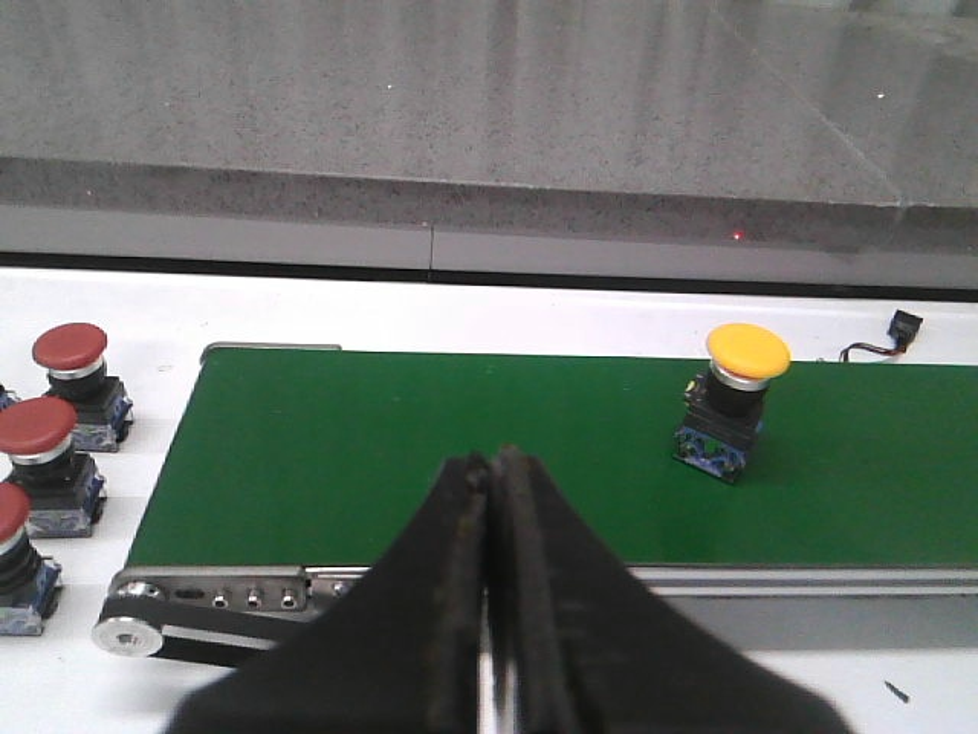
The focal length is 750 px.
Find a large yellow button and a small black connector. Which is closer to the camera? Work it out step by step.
Large yellow button: pixel (749, 350), depth: about 36.3 cm
Small black connector: pixel (905, 324), depth: about 61.1 cm
Compare the depths: 36.3 < 61.1
Closer: large yellow button
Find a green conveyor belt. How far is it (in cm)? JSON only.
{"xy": [303, 457], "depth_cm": 37.8}
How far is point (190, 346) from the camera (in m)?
0.541
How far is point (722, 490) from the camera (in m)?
0.379
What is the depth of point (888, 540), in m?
0.362
